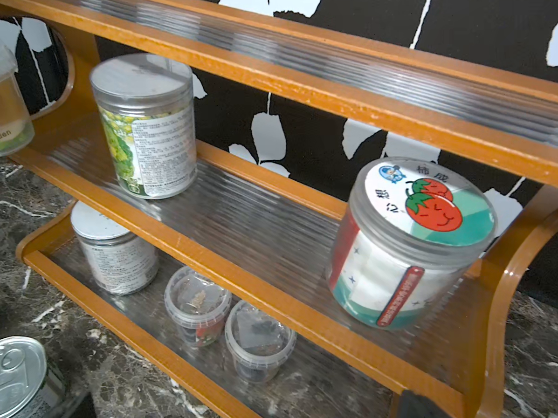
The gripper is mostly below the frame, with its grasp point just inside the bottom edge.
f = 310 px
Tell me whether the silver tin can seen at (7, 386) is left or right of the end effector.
Left.
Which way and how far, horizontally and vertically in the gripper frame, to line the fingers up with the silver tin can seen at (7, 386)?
21.2 centimeters left and 15.7 centimeters down.
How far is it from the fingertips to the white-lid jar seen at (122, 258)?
29.1 centimeters.
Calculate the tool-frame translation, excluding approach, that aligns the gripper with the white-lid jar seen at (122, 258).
13.6 centimeters left and 9.8 centimeters down.
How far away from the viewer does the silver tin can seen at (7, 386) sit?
28.1 centimeters.
